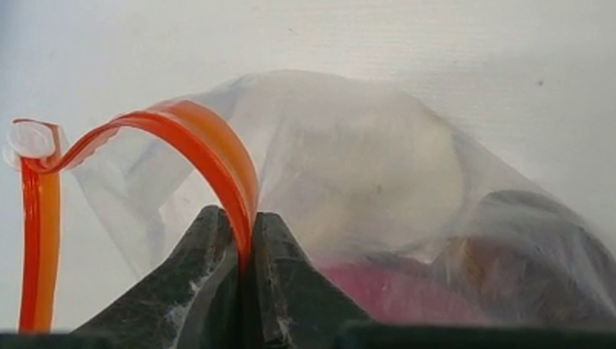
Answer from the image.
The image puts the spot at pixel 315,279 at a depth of 0.104 m.
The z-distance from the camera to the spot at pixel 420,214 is 0.353 m.
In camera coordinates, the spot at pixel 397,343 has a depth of 0.036 m.
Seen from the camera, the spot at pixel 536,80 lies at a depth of 0.356 m.
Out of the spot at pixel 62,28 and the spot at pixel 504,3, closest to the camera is the spot at pixel 504,3.
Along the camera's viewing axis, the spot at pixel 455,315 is 0.324 m out.
